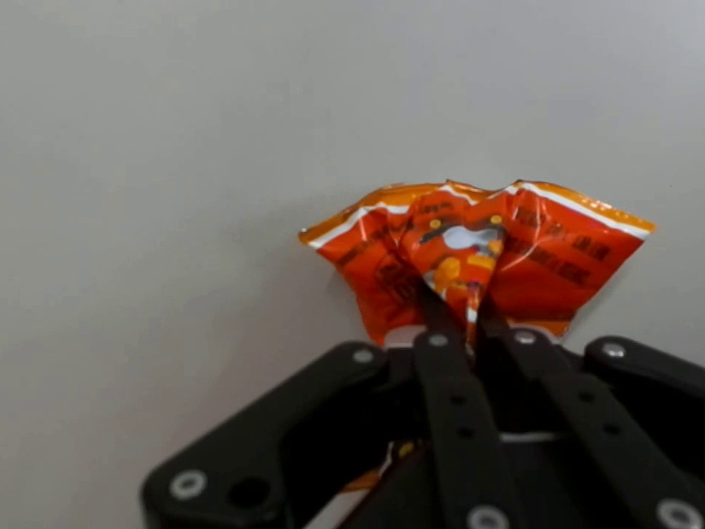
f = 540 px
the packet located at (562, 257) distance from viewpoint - 0.15 m
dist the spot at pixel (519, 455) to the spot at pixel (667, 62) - 0.16 m
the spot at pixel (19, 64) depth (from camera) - 0.18 m
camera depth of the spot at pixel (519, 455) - 0.09 m
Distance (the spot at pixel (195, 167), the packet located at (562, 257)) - 0.13 m
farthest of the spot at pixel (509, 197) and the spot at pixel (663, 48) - the spot at pixel (663, 48)
